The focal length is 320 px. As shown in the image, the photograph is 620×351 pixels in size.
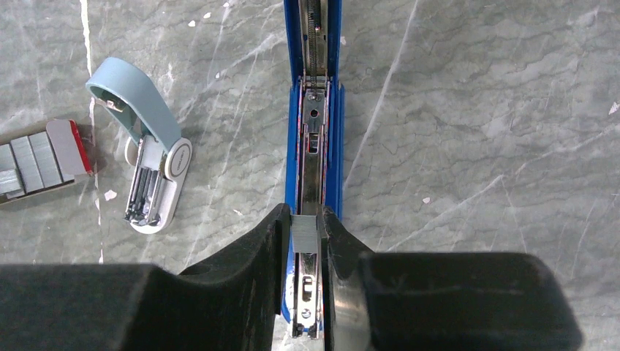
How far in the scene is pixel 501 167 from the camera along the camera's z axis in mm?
188

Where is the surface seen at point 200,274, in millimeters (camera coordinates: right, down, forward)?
(-25, 22, 69)

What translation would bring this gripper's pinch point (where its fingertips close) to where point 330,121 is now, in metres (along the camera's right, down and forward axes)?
(0.013, -0.046, 0.017)

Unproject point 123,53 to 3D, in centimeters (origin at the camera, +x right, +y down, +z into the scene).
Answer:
(-12.2, -7.7, 19.9)

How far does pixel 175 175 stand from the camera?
7.43 inches

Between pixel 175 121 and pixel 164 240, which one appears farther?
pixel 164 240

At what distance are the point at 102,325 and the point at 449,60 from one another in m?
0.202

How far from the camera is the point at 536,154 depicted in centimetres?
18.6

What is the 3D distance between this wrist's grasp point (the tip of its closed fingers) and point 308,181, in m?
0.025

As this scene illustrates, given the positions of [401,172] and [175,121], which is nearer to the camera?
[175,121]

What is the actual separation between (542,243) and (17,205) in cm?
33.9

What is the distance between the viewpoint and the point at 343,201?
0.642 feet

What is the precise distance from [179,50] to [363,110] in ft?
0.393

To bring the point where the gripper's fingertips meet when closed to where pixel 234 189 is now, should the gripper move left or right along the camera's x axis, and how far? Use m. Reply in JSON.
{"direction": "left", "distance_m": 0.046}

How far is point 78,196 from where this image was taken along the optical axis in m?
0.208

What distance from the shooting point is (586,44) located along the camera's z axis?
180 millimetres

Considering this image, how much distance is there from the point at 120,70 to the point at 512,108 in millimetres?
205

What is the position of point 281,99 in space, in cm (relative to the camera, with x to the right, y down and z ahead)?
(-2.1, -4.6, 19.4)

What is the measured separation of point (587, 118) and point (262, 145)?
7.59 inches

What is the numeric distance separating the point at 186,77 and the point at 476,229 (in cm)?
20.2

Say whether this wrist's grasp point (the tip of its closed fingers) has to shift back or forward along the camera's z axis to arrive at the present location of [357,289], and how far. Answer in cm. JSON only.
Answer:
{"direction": "back", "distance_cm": 10.9}

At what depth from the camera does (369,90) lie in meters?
0.190

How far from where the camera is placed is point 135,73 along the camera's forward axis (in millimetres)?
134

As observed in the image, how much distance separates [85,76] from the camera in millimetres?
202

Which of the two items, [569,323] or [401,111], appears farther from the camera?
[401,111]

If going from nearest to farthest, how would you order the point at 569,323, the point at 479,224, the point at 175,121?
the point at 569,323, the point at 175,121, the point at 479,224

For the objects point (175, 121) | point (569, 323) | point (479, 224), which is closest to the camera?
point (569, 323)
